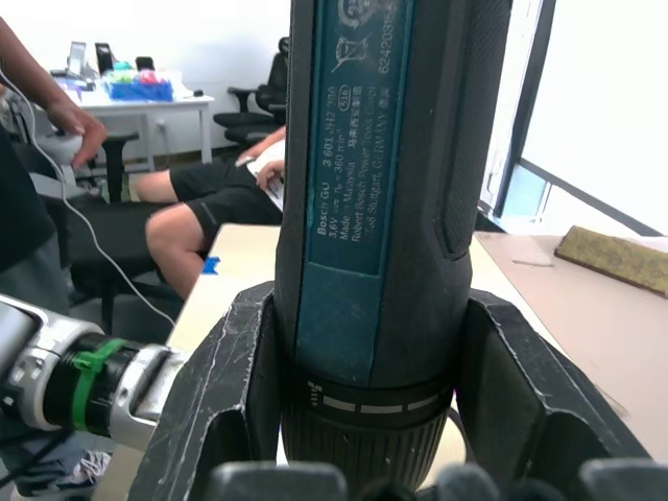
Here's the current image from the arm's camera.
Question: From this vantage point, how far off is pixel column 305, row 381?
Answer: Depth: 7.5 cm.

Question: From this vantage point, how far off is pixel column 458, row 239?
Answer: Depth: 6.6 cm.

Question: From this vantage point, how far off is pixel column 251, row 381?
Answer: Depth: 5.9 cm.

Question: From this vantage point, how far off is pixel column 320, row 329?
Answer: Depth: 7.0 cm.

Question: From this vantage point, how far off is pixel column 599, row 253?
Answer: Depth: 57.7 cm.

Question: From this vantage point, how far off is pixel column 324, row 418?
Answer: Depth: 7.6 cm.

